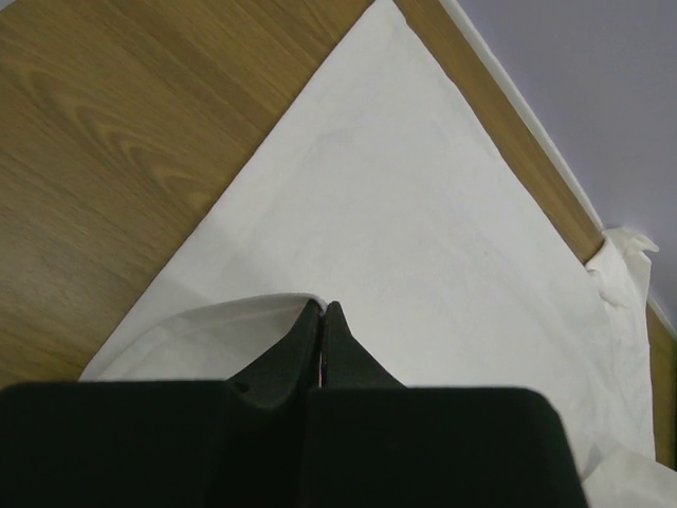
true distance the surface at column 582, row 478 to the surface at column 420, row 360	27.3 centimeters
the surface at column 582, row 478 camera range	42.9 centimeters
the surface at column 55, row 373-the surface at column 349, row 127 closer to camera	the surface at column 55, row 373
